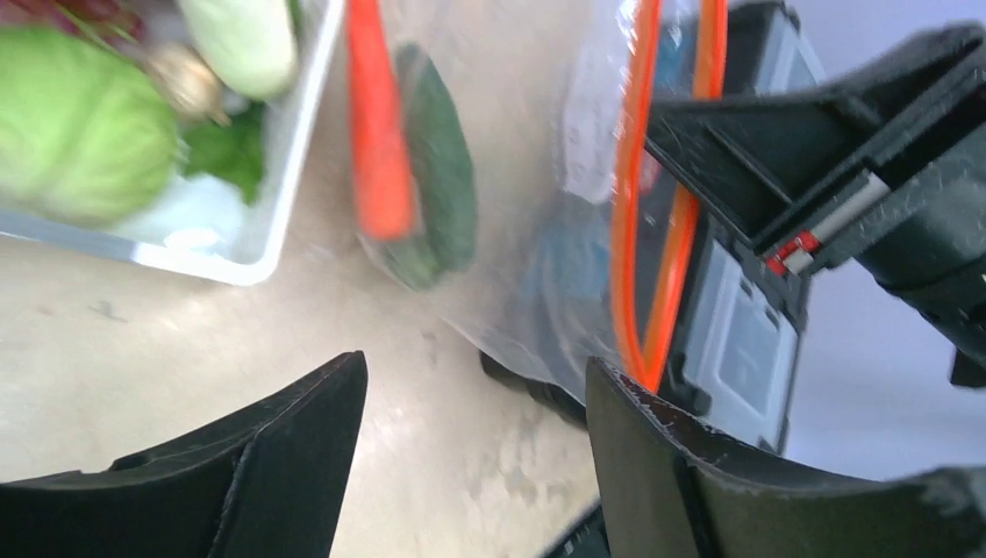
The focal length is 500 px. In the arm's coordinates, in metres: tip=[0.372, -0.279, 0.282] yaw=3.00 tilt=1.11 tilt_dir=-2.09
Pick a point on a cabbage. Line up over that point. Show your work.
Cabbage: pixel (87, 116)
Spot straight below the gripper: (269, 356)
Offset right in the picture ≈ -0.110 m
Offset up in the picture ≈ 0.116 m
Picture right, in the arm's axes = (cos(yaw), sin(yaw)) = (cos(3.00), sin(3.00)) = (-0.990, 0.141)
Picture up, in the arm's axes = (-sin(yaw), cos(yaw)) = (-0.141, -0.990)
Move = offset right × picture right + offset up × picture up = -0.110 × (-0.990, 0.141) + 0.116 × (-0.141, -0.990) = (0.093, -0.130) m
Goal = tip + move = (0.372, -0.279) + (0.093, -0.130) = (0.465, -0.409) m
Length of the move = √(0.093² + (-0.130)²) = 0.160 m
Lined up before moving (within 0.02 m)? 0.160 ≥ 0.02, so no
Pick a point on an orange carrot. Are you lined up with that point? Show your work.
Orange carrot: pixel (381, 162)
Spot straight below the gripper: (269, 356)
Offset right in the picture ≈ 0.048 m
Offset up in the picture ≈ 0.135 m
Picture right, in the arm's axes = (cos(yaw), sin(yaw)) = (cos(3.00), sin(3.00)) = (-0.990, 0.141)
Picture up, in the arm's axes = (-sin(yaw), cos(yaw)) = (-0.141, -0.990)
Move = offset right × picture right + offset up × picture up = 0.048 × (-0.990, 0.141) + 0.135 × (-0.141, -0.990) = (-0.067, -0.127) m
Goal = tip + move = (0.372, -0.279) + (-0.067, -0.127) = (0.305, -0.406) m
Length of the move = √((-0.067)² + (-0.127)²) = 0.144 m
Lined up (within 0.02 m)? 0.144 ≥ 0.02, so no
